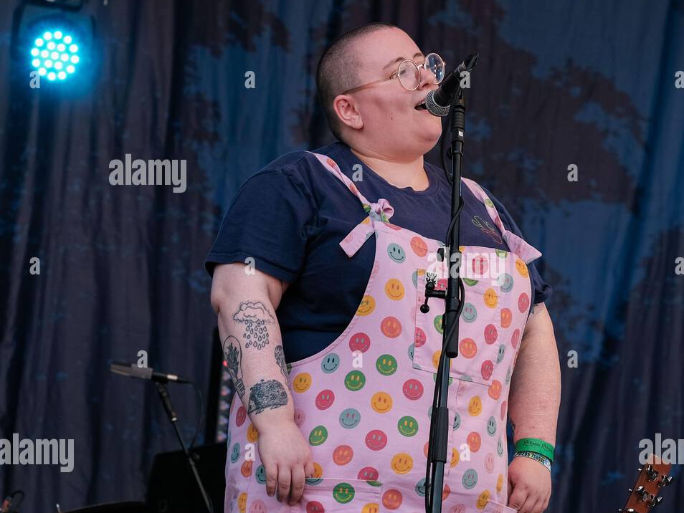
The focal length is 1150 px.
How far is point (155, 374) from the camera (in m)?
3.832
